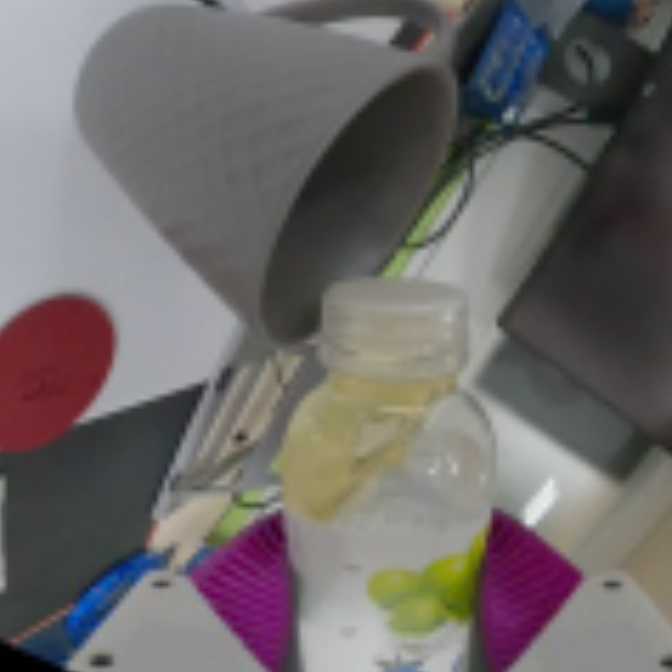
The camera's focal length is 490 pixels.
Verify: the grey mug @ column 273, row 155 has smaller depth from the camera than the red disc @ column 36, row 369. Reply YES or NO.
YES
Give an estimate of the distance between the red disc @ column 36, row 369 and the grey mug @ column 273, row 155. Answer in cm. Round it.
17
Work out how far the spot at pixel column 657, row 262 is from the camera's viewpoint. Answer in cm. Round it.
37
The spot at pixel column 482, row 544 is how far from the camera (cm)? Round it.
11
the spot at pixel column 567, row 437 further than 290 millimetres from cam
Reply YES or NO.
YES
